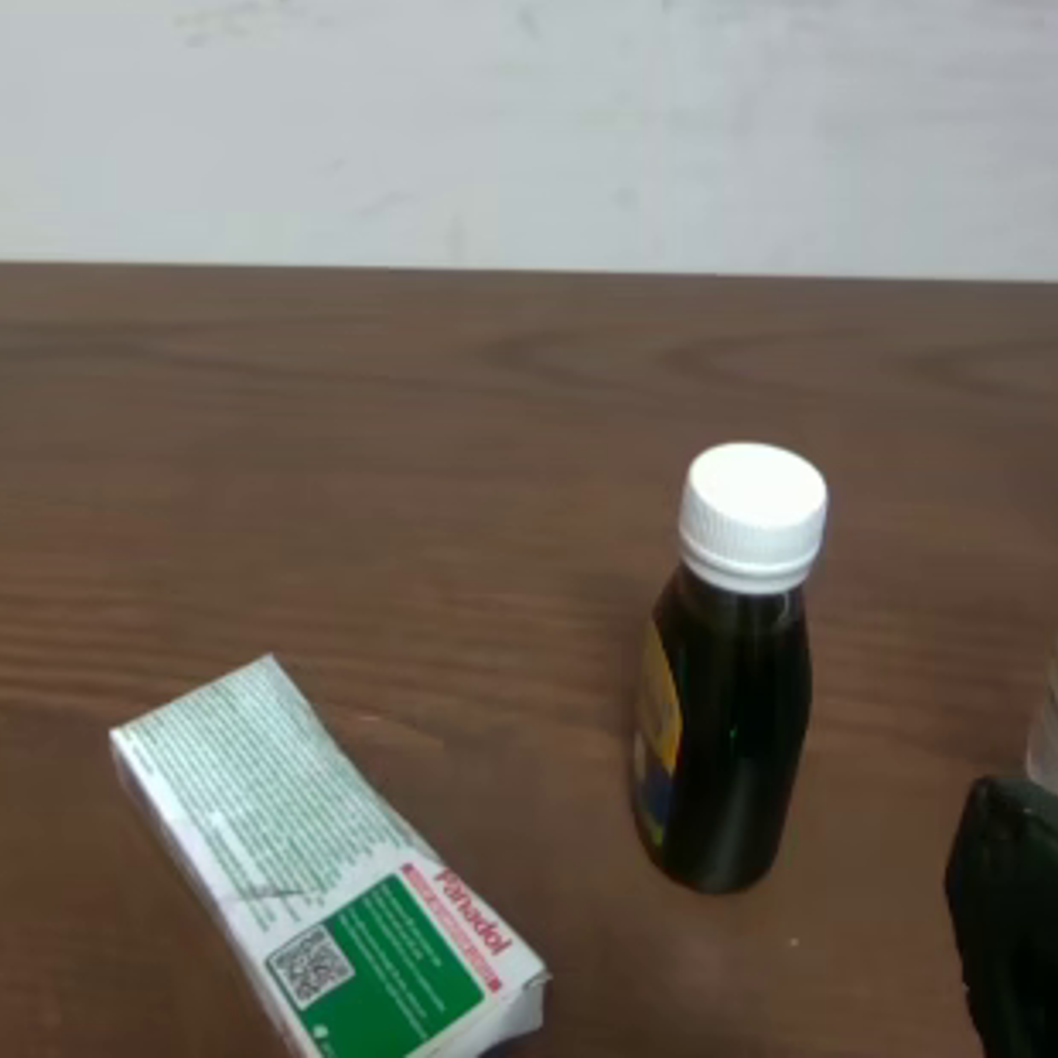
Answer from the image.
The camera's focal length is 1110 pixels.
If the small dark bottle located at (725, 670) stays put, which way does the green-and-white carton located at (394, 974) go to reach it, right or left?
right
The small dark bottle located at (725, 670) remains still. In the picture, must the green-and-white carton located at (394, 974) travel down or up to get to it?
up
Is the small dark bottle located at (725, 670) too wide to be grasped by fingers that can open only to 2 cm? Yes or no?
yes
